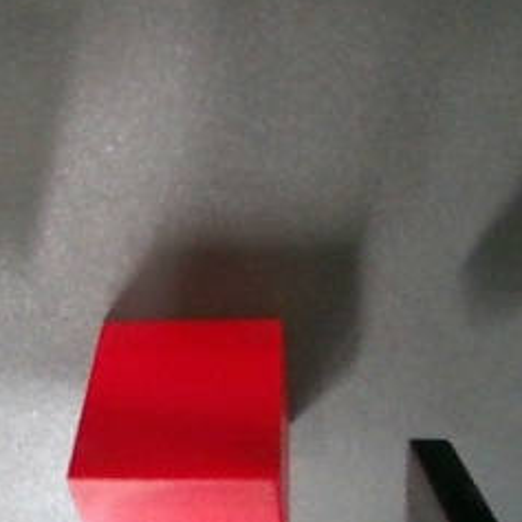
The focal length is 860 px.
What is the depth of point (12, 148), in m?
0.14
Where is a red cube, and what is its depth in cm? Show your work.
Location: (179, 465)
Endpoints: (73, 452), (285, 452)
Size in pixels = 285 - 73 = 212 px
Real size: about 3.5 cm
Distance from the camera = focal length * real size / size in pixels = 860 * 3.5 / 212 = 14.2 cm
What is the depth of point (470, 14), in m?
0.12
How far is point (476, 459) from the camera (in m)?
0.18
